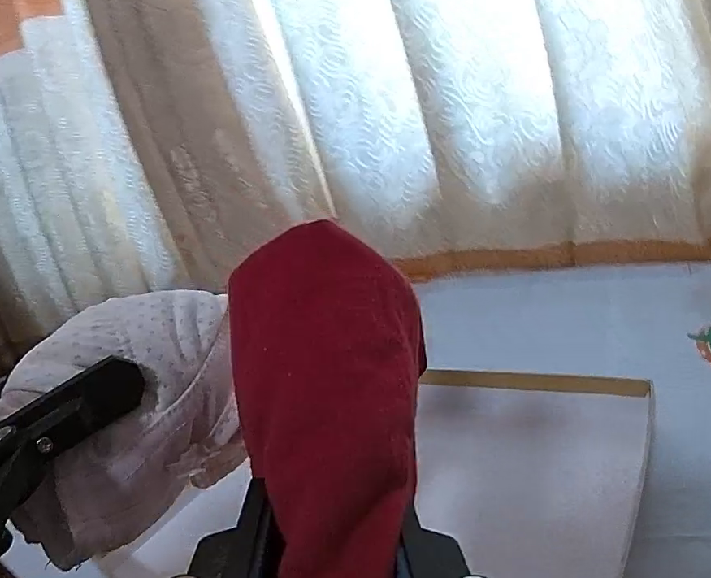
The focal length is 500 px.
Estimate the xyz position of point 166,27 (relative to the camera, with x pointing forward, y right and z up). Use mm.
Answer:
(643, -272, 407)

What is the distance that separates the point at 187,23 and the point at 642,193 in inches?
25.29

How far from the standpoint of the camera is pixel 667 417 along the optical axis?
278mm

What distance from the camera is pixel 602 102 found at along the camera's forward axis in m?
0.461

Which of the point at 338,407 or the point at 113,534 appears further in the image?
the point at 113,534

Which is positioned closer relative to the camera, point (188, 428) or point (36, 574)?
point (188, 428)

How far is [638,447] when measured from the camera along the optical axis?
0.857 ft

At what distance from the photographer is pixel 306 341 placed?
4.47 inches

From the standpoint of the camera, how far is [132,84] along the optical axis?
70.4 cm

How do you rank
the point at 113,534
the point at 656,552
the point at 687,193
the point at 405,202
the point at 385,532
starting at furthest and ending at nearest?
the point at 405,202, the point at 687,193, the point at 656,552, the point at 113,534, the point at 385,532

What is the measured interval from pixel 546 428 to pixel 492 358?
4.80 inches

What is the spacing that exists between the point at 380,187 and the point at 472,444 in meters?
0.402

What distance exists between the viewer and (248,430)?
114mm

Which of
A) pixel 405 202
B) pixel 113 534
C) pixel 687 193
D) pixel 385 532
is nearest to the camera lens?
pixel 385 532

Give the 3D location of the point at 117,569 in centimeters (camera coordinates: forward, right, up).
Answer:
(27.8, -16.6, -19.1)

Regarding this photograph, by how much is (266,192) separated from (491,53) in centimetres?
37.6

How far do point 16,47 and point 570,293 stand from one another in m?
1.085

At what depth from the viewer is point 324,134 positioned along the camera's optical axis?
0.627 metres

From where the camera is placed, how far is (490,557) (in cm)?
22.4

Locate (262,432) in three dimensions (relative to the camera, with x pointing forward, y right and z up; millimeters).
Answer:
(110, -21, -33)

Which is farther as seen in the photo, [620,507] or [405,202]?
[405,202]

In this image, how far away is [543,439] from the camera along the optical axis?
0.298m

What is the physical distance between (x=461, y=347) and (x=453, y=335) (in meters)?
0.028
